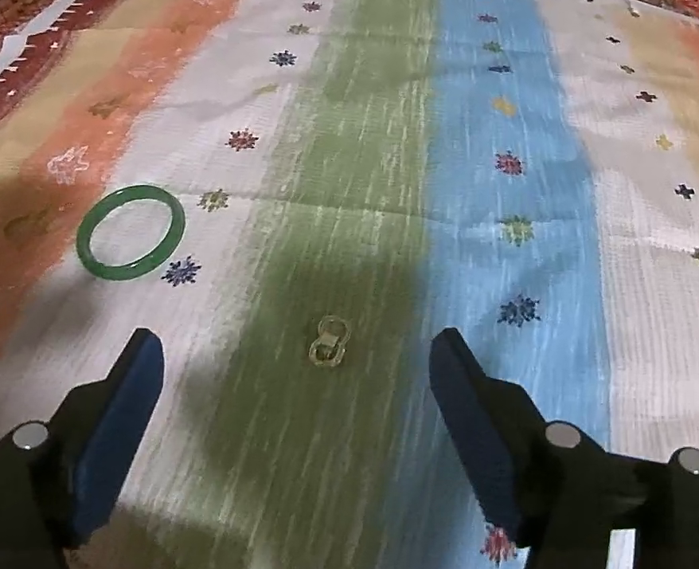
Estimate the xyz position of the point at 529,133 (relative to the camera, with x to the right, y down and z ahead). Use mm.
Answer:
(136, -107, 333)

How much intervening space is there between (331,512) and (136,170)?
25.9 cm

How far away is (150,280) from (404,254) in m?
0.147

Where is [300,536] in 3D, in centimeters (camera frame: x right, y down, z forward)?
(-1.8, 11.1, 19.4)

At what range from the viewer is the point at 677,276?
0.852 ft

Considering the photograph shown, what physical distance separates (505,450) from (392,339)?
0.552ft

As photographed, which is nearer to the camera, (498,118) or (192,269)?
(192,269)

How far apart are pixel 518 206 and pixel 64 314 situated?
11.13 inches

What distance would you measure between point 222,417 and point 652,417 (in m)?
0.219

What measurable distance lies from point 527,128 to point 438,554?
0.289 metres

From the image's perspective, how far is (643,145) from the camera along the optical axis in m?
0.325

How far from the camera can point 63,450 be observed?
70 millimetres

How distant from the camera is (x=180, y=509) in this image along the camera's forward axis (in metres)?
0.197

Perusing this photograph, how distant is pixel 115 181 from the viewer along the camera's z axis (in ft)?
1.023

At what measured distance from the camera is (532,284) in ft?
0.856

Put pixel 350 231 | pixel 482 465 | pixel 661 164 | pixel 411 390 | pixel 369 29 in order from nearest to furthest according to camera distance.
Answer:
pixel 482 465 → pixel 411 390 → pixel 350 231 → pixel 661 164 → pixel 369 29

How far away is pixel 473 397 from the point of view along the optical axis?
9.6 centimetres

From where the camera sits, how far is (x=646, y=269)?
26.4 cm

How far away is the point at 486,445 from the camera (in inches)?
3.42

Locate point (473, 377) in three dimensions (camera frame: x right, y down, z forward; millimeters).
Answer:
(26, 20, 100)

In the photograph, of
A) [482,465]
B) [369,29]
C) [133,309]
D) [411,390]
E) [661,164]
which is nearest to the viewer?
[482,465]

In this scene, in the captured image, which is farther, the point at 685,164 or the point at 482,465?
the point at 685,164

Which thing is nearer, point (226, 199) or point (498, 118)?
point (226, 199)
